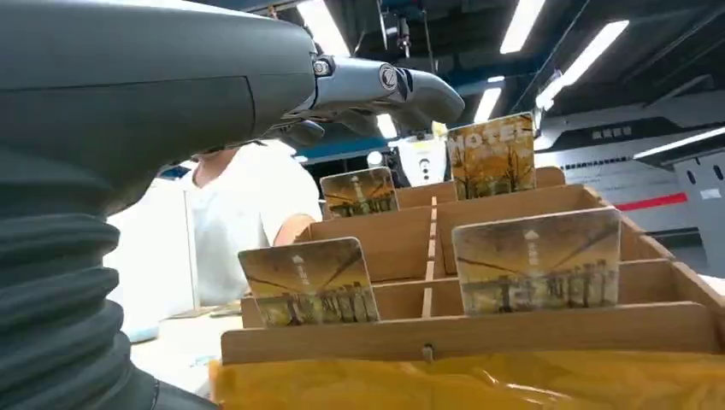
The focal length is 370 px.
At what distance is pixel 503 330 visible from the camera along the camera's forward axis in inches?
5.17

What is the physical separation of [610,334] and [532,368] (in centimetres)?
2.8

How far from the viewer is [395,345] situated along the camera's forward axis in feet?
0.465

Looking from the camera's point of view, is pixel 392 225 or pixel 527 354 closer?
pixel 527 354

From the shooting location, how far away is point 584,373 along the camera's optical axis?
11.8 centimetres

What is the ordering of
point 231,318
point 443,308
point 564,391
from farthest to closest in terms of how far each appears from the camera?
point 231,318, point 443,308, point 564,391

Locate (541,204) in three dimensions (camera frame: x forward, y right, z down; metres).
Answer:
(0.249, 0.118, -0.002)

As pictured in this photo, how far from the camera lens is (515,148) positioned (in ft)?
0.792

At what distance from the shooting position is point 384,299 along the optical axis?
170 millimetres

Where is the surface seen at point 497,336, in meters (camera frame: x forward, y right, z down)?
(0.132, 0.047, 0.047)

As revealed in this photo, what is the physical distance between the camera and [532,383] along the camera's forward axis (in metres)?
0.122

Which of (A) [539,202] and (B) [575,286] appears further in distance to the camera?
(A) [539,202]

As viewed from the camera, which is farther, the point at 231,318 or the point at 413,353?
the point at 231,318

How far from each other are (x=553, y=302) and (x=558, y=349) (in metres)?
0.016

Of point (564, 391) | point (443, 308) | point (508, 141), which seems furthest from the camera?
point (508, 141)

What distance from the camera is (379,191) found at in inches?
10.75

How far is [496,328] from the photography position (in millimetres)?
132

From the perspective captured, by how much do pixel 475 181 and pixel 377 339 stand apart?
15.0 cm

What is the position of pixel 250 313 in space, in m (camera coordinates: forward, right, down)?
(0.176, -0.056, 0.051)

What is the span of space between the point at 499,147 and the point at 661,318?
0.146 meters

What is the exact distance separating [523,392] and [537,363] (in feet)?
0.037

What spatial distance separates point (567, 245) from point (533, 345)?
3.8 centimetres

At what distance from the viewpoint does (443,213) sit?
0.262 meters
